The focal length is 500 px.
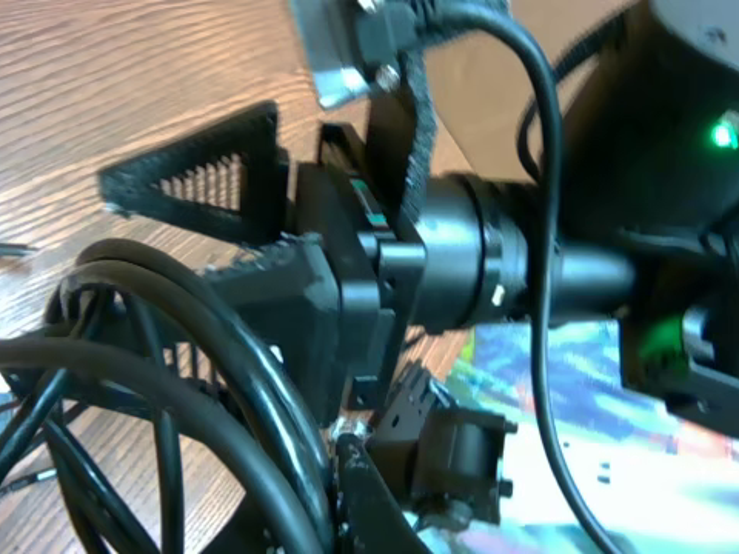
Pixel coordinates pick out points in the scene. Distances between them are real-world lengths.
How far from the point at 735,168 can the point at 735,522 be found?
0.966 ft

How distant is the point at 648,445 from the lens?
1.026 metres

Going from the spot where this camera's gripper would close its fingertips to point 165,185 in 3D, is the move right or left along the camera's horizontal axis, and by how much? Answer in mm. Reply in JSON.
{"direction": "left", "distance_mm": 76}

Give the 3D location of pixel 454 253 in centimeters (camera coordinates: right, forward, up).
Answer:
(2.7, 16.3, 0.8)

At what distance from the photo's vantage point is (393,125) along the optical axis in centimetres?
15.5

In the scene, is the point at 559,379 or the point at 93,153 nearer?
the point at 93,153

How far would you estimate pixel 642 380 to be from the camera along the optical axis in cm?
18.7

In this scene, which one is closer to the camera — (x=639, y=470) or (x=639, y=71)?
(x=639, y=71)

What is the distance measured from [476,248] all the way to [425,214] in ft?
0.066

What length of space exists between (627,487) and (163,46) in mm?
563

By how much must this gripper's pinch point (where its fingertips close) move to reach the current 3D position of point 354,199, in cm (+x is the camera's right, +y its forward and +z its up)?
(0.4, 5.0, 5.6)

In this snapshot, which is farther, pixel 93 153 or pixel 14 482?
pixel 93 153

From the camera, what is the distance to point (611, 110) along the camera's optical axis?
14.3cm

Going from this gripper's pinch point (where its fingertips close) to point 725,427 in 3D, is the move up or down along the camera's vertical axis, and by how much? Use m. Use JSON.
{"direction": "down", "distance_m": 0.019}

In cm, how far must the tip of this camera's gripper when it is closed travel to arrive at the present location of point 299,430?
2.2

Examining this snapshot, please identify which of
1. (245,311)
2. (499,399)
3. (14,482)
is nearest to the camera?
(245,311)

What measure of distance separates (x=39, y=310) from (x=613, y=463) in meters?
0.426

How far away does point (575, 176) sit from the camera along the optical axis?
0.519 ft

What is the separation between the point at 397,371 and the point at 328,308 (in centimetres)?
49.1

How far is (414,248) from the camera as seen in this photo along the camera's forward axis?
0.130 m

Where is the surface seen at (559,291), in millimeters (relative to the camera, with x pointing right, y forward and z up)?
(65, 178, -5)

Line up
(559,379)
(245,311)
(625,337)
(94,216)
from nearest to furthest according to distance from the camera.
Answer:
(245,311), (625,337), (94,216), (559,379)

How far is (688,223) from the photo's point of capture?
15.8 cm

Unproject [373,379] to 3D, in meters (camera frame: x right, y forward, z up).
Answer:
(0.001, 0.147, -0.030)

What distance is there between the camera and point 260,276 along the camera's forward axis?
0.366 feet

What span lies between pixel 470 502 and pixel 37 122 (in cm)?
45.0

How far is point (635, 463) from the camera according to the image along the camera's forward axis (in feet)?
1.180
